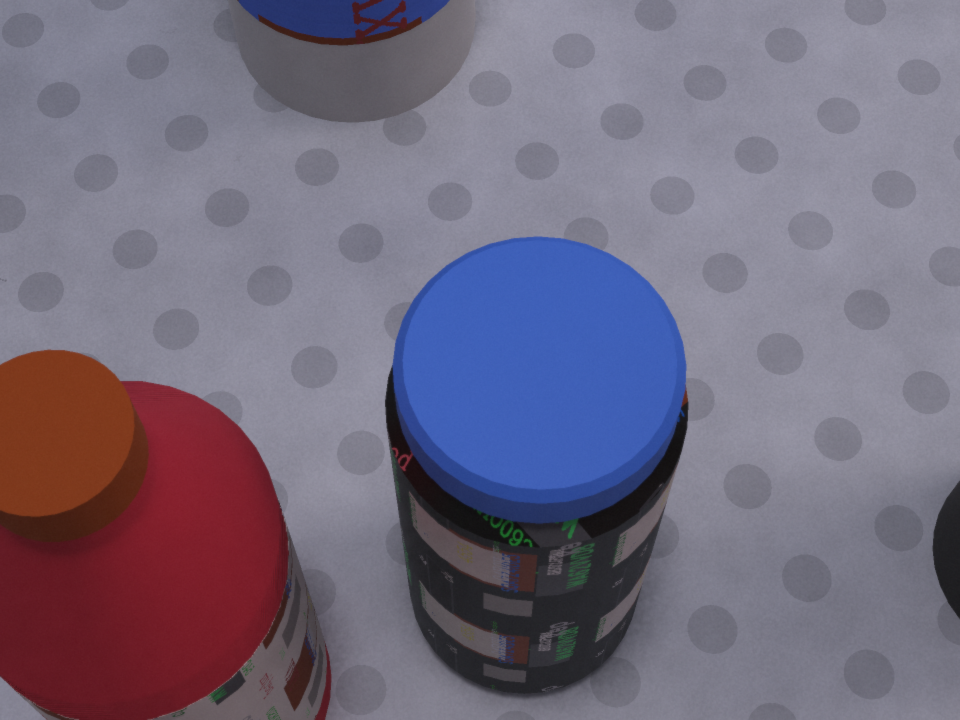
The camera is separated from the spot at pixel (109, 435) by 27 centimeters.
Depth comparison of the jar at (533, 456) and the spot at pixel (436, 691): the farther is the spot at pixel (436, 691).
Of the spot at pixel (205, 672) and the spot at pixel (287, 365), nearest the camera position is the spot at pixel (205, 672).
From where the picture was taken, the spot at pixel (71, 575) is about 29 centimeters away.
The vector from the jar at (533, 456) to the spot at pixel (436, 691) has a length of 15 centimeters.
